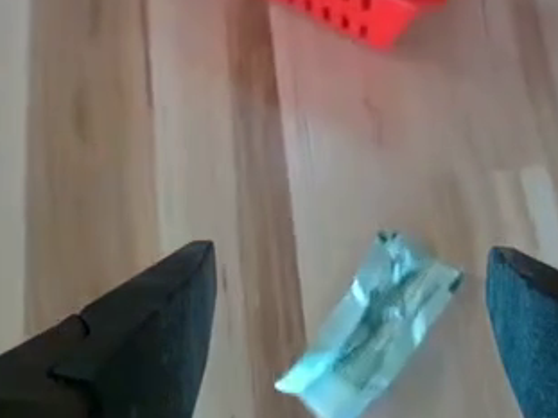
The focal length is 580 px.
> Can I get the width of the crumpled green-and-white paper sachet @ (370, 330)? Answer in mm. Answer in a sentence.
The width of the crumpled green-and-white paper sachet @ (370, 330) is 28 mm.
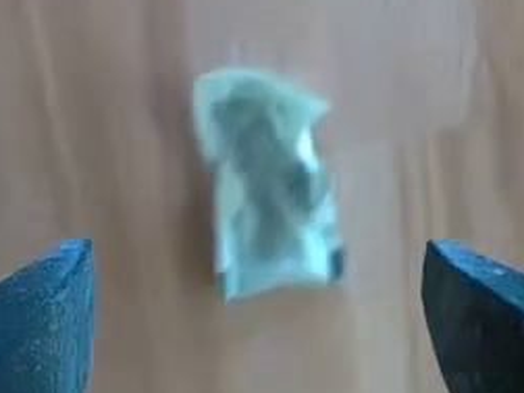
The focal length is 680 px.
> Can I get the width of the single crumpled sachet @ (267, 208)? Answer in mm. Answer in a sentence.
The width of the single crumpled sachet @ (267, 208) is 29 mm.
